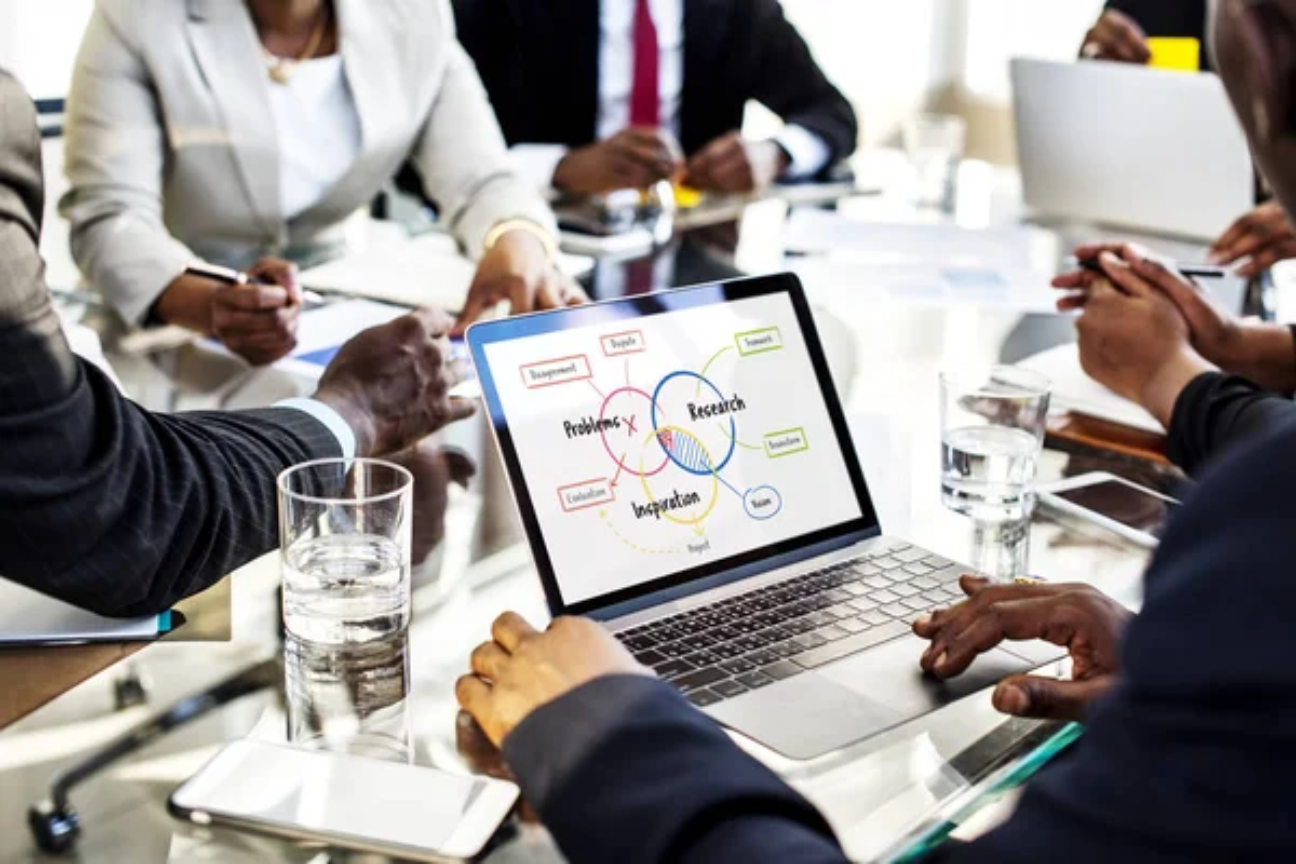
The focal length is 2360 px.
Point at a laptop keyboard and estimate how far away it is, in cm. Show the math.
Pixel: (793, 621)
Edges: (638, 659), (962, 569)
Apparent size = sqrt((962 - 638)^2 + (659 - 569)^2) = 336 px
True size ≈ 21.4 cm
Distance = focal length * true size / apparent size = 2360 * 21.4 / 336 = 150.3 cm
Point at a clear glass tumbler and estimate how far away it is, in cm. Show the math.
Pixel: (346, 549)
Edges: (344, 642), (346, 461)
Apparent size = sqrt((346 - 344)^2 + (642 - 461)^2) = 181 px
True size ≈ 11.3 cm
Distance = focal length * true size / apparent size = 2360 * 11.3 / 181 = 147.3 cm
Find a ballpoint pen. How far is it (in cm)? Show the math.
Pixel: (243, 279)
Edges: (186, 266), (327, 301)
Apparent size = sqrt((327 - 186)^2 + (301 - 266)^2) = 145 px
True size ≈ 12.8 cm
Distance = focal length * true size / apparent size = 2360 * 12.8 / 145 = 208.3 cm
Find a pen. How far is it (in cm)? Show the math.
Pixel: (1178, 268)
Edges: (1076, 264), (1227, 273)
Apparent size = sqrt((1227 - 1076)^2 + (273 - 264)^2) = 151 px
True size ≈ 14.2 cm
Distance = focal length * true size / apparent size = 2360 * 14.2 / 151 = 221.9 cm
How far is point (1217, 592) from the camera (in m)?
1.08
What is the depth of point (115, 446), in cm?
147.0
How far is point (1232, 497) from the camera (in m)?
1.10
